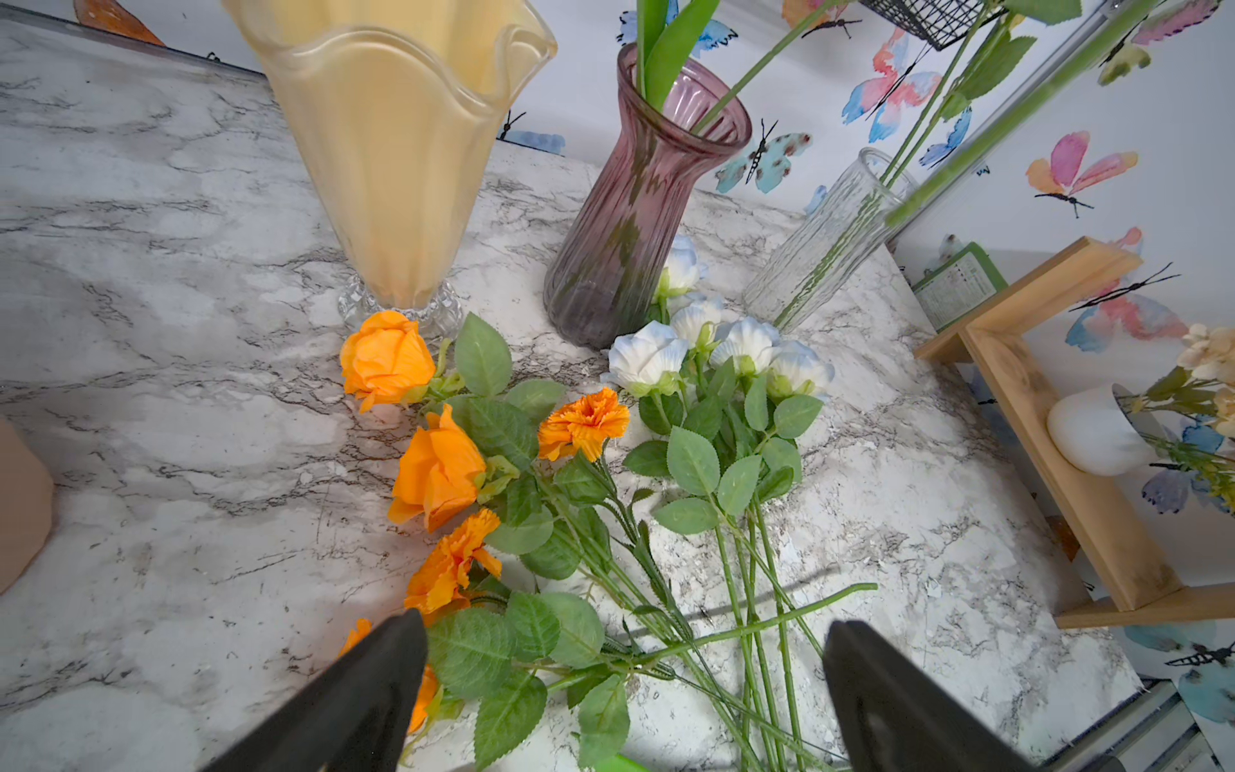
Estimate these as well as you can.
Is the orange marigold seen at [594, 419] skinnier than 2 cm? no
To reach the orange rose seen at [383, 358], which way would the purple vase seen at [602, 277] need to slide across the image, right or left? left
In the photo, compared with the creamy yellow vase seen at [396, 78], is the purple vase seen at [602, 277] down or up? down
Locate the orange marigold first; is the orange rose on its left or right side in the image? left
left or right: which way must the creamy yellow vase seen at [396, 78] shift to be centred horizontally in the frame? right
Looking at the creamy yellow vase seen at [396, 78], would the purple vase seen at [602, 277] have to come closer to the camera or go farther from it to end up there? closer
